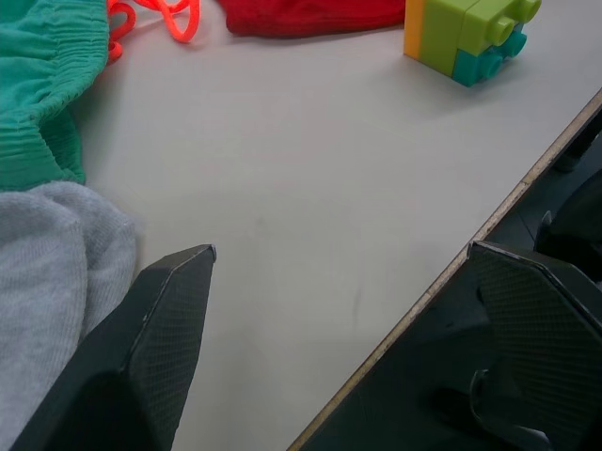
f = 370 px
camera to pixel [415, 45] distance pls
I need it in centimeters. 18.5cm or so.
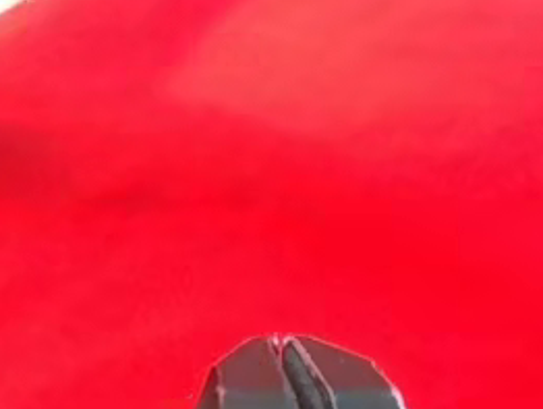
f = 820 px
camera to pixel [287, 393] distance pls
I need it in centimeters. 7.4cm or so.
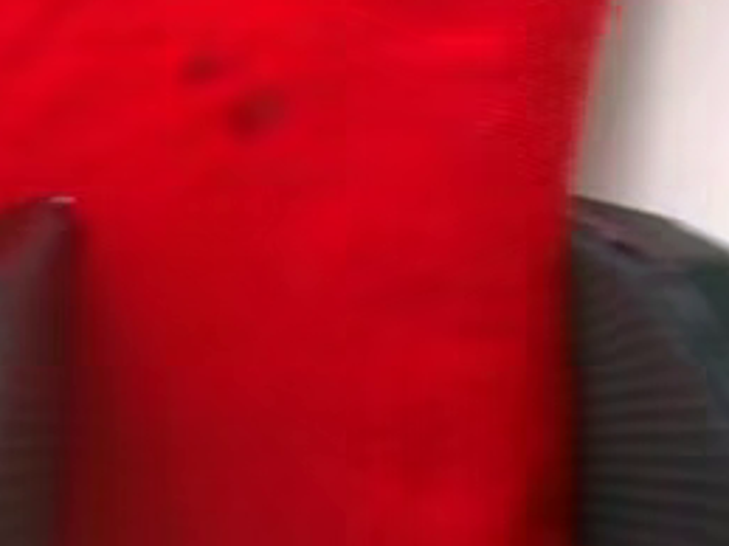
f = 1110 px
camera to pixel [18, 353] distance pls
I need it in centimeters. 7.1cm or so.
